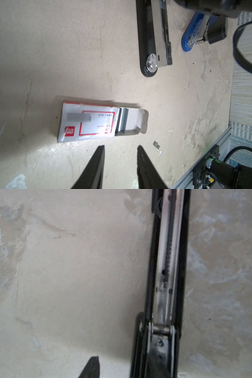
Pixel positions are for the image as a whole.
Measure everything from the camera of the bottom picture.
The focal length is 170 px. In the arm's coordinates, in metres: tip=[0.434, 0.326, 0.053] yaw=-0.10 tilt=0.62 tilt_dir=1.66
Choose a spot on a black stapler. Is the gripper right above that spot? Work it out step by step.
Black stapler: pixel (169, 244)
Where the gripper would land: (128, 351)
Offset right in the image ≈ 0.031 m
Offset up in the image ≈ 0.071 m
Image right, in the arm's axes = (cos(yaw), sin(yaw)) = (cos(-0.10), sin(-0.10)) = (0.995, -0.100)
Image up, in the arm's axes = (-sin(yaw), cos(yaw)) = (0.100, 0.995)
Move = offset right × image right + offset up × image up = 0.031 × (0.995, -0.100) + 0.071 × (0.100, 0.995) = (0.038, 0.068) m
New position = tip + move = (0.434, 0.326) + (0.038, 0.068) = (0.472, 0.394) m
Length of the move = √(0.038² + 0.068²) = 0.078 m
Lined up (within 0.02 m)? 0.078 ≥ 0.02, so no
